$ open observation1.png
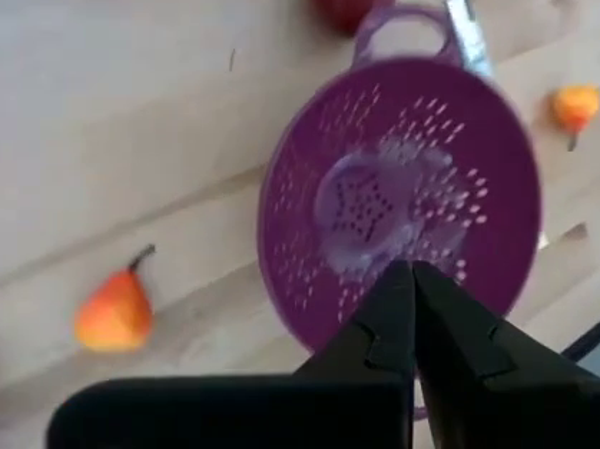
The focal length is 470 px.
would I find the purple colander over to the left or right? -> right
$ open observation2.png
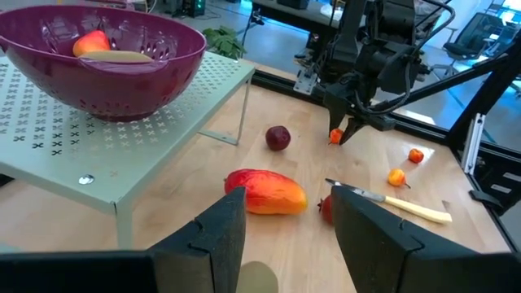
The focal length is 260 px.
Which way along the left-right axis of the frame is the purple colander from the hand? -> left
